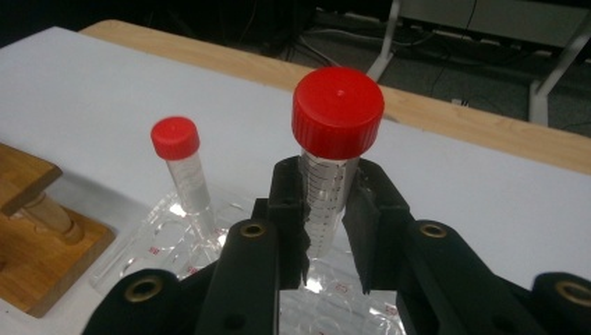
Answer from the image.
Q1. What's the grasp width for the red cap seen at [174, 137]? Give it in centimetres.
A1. around 2.0 cm

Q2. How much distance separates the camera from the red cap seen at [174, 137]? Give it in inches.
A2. around 5.4 in

